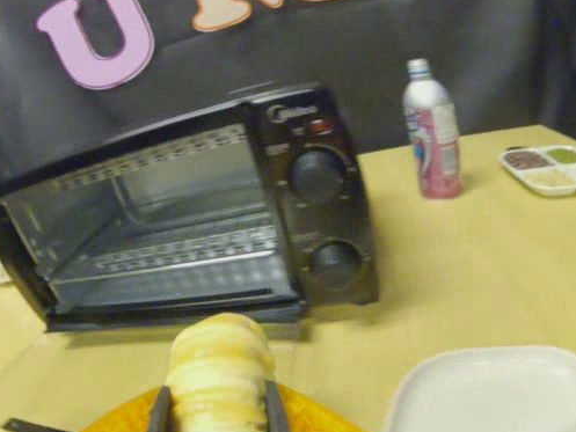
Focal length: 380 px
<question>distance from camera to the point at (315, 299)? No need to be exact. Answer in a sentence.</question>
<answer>Along the camera's viewing axis, the point at (315, 299) is 31 cm out.</answer>
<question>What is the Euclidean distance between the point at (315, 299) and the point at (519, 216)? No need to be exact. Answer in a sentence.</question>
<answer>Between the point at (315, 299) and the point at (519, 216), the distance is 27 cm.</answer>
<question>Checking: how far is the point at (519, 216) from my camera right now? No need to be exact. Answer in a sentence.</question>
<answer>In camera coordinates, the point at (519, 216) has a depth of 38 cm.</answer>
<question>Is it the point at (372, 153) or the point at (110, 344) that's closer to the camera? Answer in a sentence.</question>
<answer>Between the point at (372, 153) and the point at (110, 344), the one that comes first in depth is the point at (110, 344).</answer>
